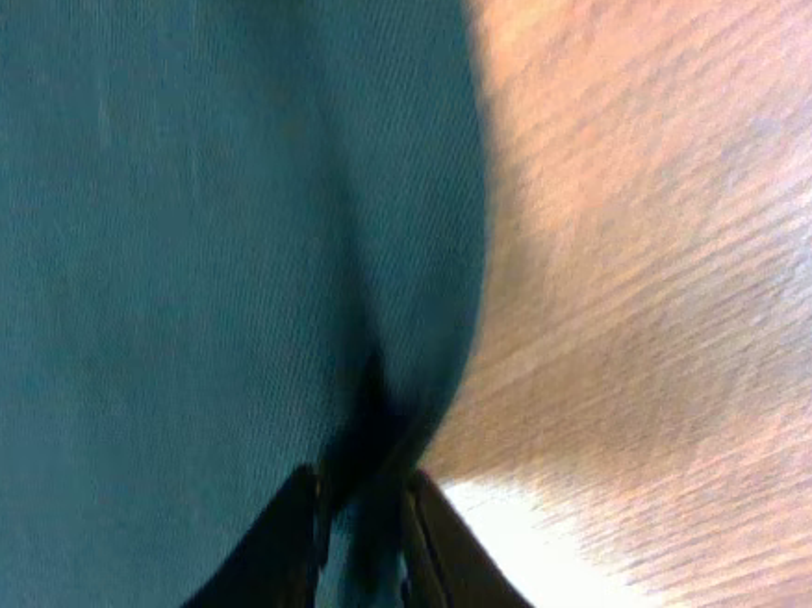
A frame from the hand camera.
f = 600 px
in my own camera frame should I move up or down so I'm pointing straight at the dark fabric located at (128, 191)
(1) down
(2) up
Answer: (2) up
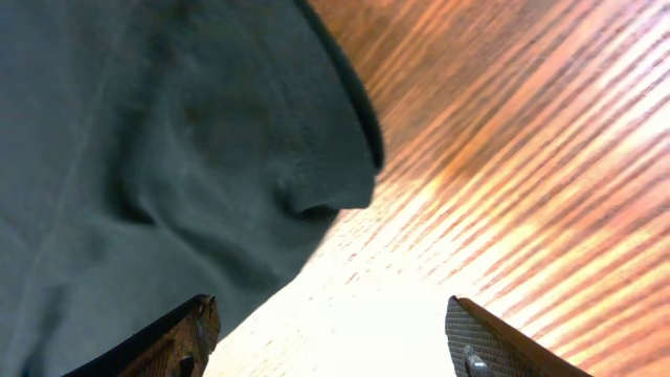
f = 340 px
in my own camera frame should I move up or down so I'm pointing straight at the dark fabric located at (192, 137)
(1) up
(2) down
Answer: (1) up
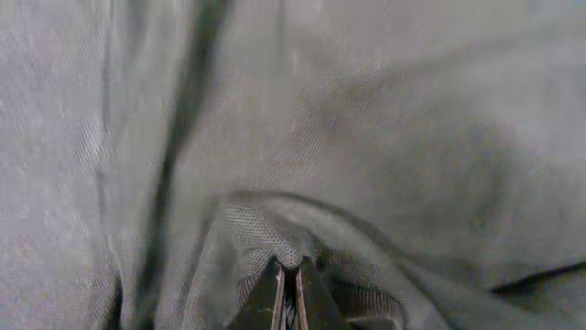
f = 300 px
in my own camera frame should I move up or down so I'm pointing straight at the fabric located at (344, 132)
(1) up
(2) down
Answer: (1) up
